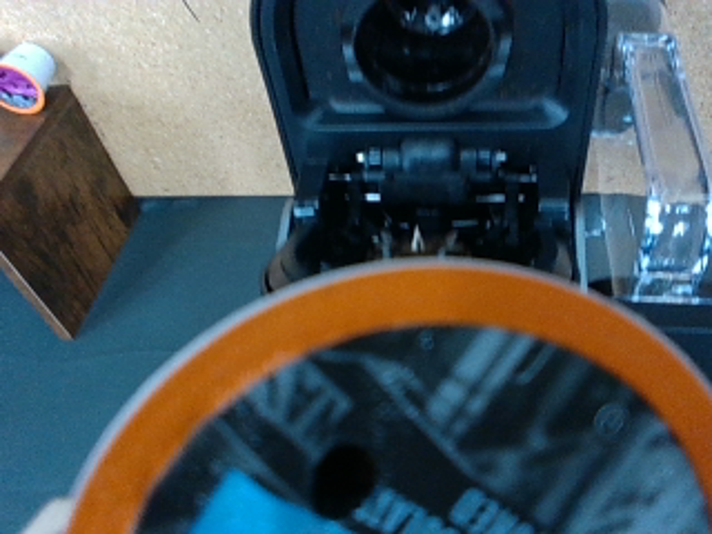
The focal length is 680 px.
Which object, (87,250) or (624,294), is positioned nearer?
(624,294)

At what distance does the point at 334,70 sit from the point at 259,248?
0.404 meters

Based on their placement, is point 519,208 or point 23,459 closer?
point 519,208

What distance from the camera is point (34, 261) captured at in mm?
575

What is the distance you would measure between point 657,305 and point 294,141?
0.167 m

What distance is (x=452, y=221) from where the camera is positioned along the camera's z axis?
0.280 m

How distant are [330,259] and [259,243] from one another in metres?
0.385

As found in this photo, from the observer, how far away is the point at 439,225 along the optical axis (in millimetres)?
276

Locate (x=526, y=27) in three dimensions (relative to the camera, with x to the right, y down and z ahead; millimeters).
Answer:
(54, -81, 232)

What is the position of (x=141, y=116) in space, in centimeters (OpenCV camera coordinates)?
(-21.0, -13.9, 63.6)

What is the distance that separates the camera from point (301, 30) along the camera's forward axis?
0.245m

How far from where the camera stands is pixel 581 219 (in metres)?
0.262

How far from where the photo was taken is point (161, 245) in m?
0.680

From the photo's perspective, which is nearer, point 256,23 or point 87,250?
point 256,23

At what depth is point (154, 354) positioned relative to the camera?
0.578 metres

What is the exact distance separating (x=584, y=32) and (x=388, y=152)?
0.277 feet

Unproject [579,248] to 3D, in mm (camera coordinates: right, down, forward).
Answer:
(79, -7, 254)

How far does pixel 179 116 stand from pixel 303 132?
0.399 metres

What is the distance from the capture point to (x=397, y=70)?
26.4cm

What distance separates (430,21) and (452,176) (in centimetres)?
6.3

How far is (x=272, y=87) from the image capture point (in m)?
0.254

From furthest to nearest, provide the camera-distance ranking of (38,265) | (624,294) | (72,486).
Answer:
(38,265), (72,486), (624,294)

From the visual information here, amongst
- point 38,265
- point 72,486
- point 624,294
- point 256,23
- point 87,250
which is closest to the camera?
point 256,23
